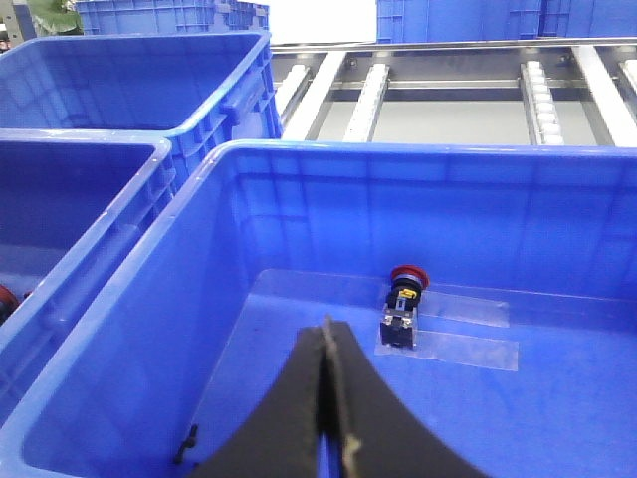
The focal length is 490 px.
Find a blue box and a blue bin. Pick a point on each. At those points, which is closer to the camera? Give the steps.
Blue box: at (405, 20), depth: about 135.1 cm
Blue bin: at (295, 231), depth: about 50.9 cm
Compare the depths: 50.9 < 135.1
Closer: blue bin
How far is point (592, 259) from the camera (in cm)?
44.8
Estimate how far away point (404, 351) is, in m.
0.46
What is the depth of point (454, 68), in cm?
102.6
